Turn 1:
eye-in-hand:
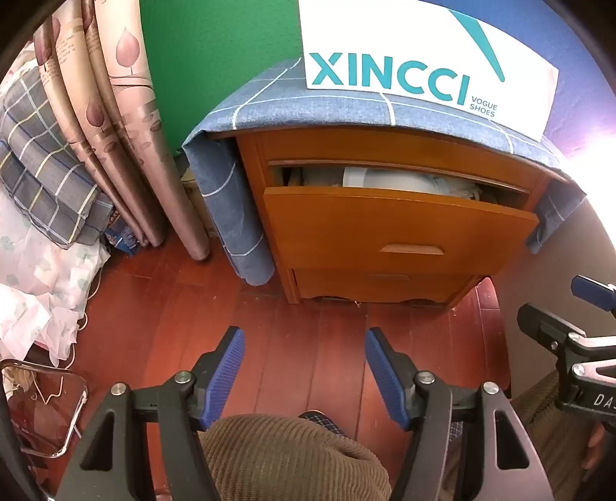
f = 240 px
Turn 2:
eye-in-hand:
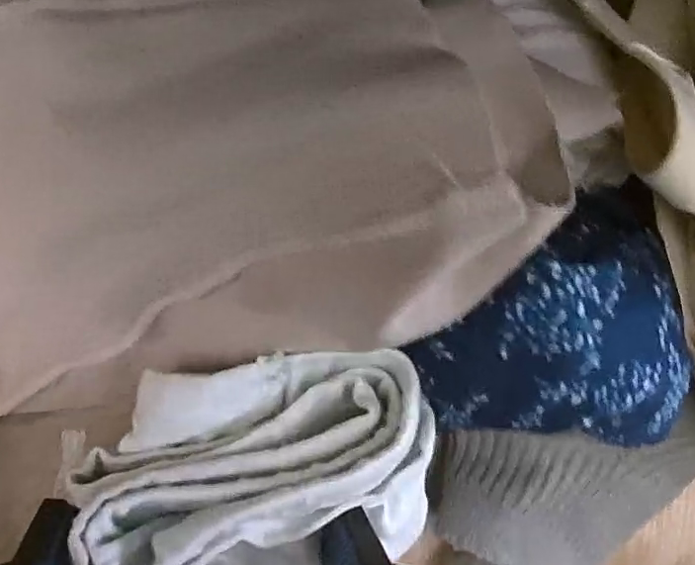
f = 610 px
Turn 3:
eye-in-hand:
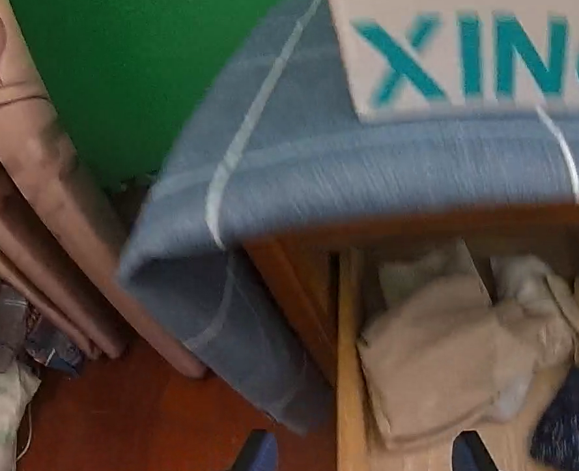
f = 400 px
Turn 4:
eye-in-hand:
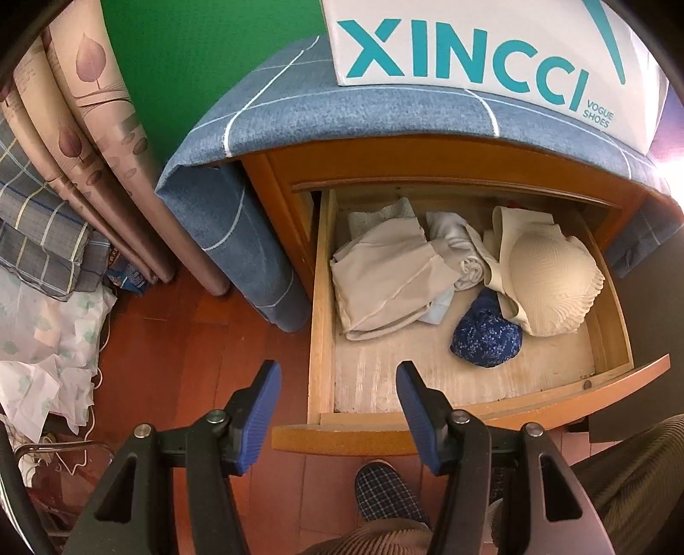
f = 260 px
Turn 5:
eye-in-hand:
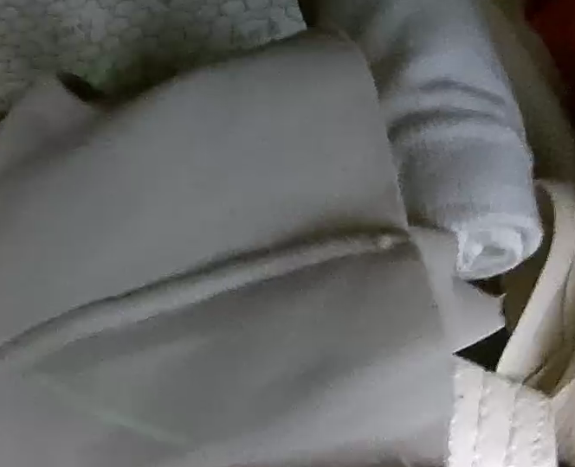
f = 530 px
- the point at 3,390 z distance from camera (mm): 69
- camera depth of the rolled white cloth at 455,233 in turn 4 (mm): 262
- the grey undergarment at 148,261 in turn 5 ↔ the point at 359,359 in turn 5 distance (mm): 34
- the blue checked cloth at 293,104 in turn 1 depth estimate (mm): 162
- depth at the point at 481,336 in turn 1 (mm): 486
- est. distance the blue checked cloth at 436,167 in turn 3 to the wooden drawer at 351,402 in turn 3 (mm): 171
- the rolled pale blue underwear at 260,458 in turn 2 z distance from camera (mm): 98
